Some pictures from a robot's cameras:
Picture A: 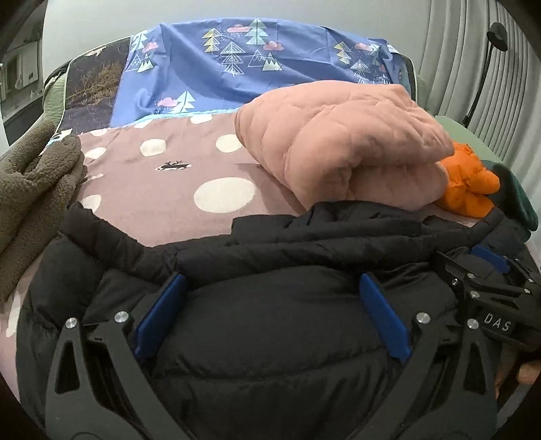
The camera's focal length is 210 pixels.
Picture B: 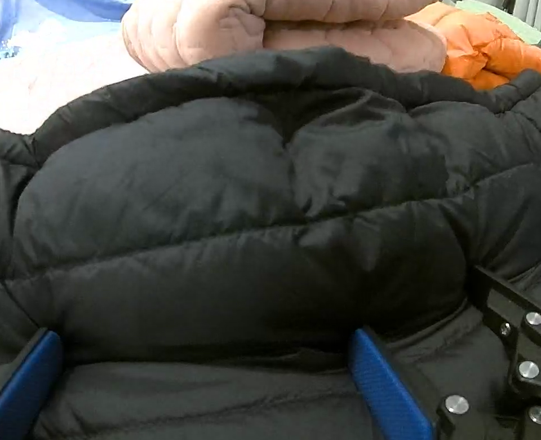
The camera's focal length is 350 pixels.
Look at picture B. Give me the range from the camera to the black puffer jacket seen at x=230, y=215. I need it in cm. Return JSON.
{"value_cm": 10.0}
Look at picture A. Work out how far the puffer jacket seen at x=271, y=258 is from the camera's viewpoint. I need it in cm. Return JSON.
{"value_cm": 10.9}
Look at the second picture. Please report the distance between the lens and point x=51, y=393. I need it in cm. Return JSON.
{"value_cm": 8.2}
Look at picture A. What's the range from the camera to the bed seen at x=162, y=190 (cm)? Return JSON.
{"value_cm": 23.2}
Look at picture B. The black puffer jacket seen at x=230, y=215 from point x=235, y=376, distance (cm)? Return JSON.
{"value_cm": 4.8}
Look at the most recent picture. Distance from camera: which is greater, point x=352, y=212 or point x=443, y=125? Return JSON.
{"value": "point x=443, y=125"}
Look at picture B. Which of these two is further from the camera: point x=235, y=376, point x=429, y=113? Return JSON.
{"value": "point x=429, y=113"}
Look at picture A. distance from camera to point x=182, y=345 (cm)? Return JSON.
{"value_cm": 7.4}
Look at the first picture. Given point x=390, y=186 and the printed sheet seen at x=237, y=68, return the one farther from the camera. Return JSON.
{"value": "printed sheet seen at x=237, y=68"}
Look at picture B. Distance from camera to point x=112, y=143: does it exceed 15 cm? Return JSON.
{"value": false}
